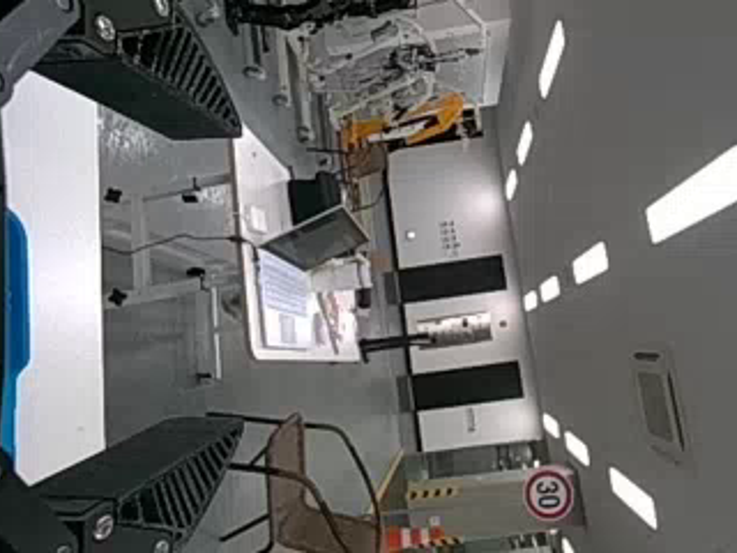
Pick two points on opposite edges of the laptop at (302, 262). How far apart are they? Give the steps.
Actual span: about 35.0 cm
Edges: (263, 337), (332, 207)
Apparent span = sqrt((332 - 263)^2 + (337 - 207)^2) = 147 px
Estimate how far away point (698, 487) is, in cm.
355.5
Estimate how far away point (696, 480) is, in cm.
356.6
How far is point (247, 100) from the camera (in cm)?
326.2
